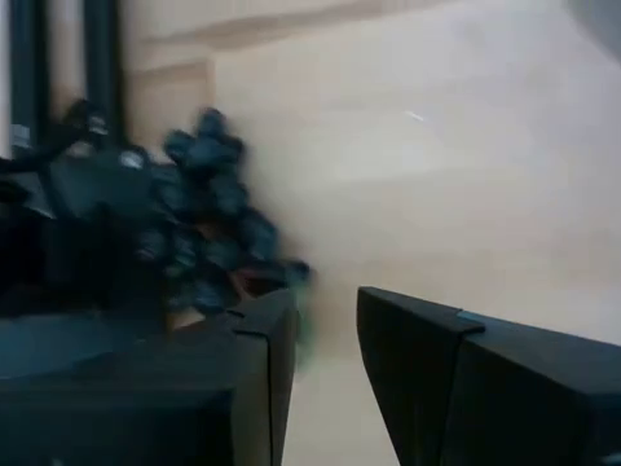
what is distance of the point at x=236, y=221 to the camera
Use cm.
It's 23.2 cm away.
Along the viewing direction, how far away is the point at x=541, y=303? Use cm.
Roughly 22.3 cm.
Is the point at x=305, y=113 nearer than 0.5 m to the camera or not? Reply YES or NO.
YES
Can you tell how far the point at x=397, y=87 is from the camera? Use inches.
The camera is 10.0 in from the point at x=397, y=87.
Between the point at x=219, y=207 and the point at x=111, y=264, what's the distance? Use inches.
Just about 2.7 in.
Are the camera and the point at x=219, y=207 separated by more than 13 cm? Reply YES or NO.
YES
